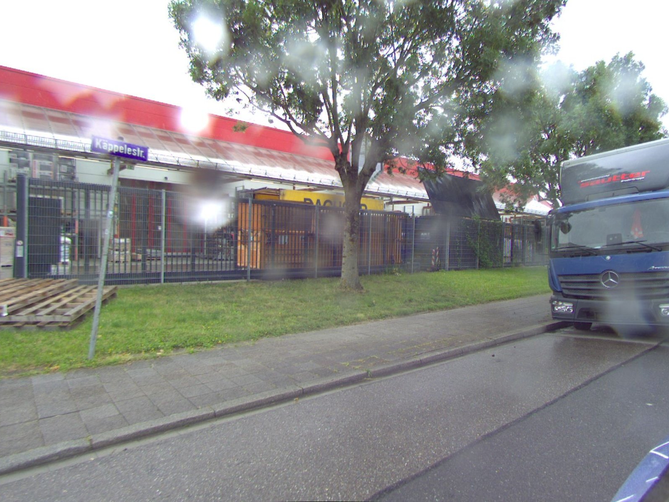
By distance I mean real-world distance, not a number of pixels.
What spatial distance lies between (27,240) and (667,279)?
12418 mm

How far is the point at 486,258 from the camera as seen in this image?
20746 millimetres

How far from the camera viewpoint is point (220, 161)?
2660 centimetres

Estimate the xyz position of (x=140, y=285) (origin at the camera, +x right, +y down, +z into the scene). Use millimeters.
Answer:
(-5276, 889, 11239)

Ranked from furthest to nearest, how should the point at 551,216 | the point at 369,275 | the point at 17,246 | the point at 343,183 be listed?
the point at 369,275
the point at 343,183
the point at 17,246
the point at 551,216

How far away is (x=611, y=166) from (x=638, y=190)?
0.70 metres

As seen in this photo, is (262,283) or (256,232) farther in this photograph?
(256,232)

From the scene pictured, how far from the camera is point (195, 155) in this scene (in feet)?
84.4

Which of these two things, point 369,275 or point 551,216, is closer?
point 551,216

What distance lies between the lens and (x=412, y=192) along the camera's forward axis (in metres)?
32.3

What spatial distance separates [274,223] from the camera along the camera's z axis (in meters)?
13.9

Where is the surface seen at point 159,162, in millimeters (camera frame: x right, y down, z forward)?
(-8296, -4031, 19554)

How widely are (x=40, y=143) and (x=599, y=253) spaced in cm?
1983

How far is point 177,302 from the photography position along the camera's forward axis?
8.46 meters

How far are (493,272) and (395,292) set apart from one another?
8845 mm

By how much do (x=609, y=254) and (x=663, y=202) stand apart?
6.10 ft

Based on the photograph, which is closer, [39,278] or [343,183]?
[39,278]

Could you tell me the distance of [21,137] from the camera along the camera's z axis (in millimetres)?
16455

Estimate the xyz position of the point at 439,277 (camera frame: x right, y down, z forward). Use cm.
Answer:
(386, 94, 1529)

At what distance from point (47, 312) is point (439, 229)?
15261 millimetres

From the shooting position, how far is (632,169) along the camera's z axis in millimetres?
7616

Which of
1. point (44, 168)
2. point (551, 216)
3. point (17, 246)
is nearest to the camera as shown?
point (551, 216)

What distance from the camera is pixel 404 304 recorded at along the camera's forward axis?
9784mm
